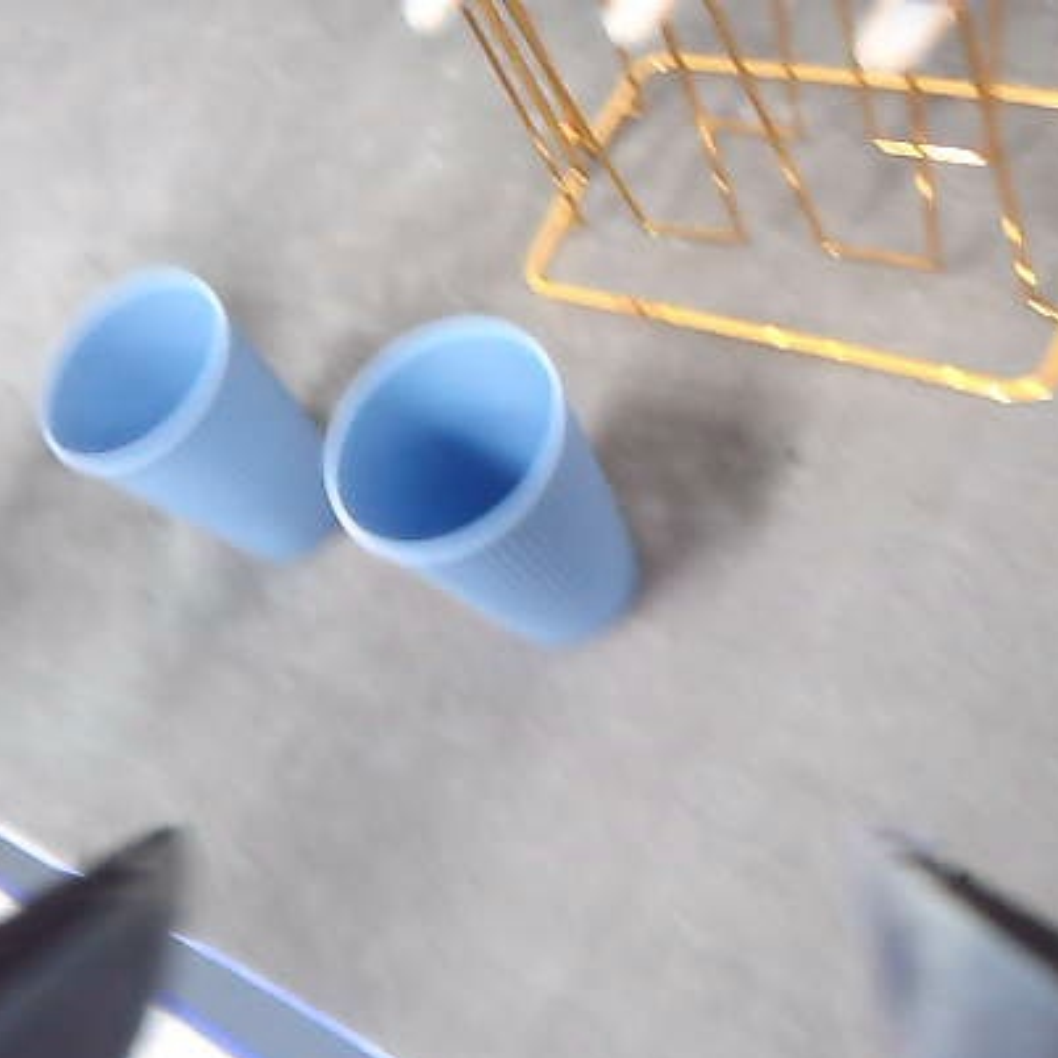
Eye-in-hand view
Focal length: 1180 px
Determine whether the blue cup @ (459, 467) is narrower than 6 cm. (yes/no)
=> No
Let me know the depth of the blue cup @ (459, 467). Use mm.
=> 436 mm, roughly.
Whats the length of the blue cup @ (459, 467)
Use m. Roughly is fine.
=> 0.12 m.
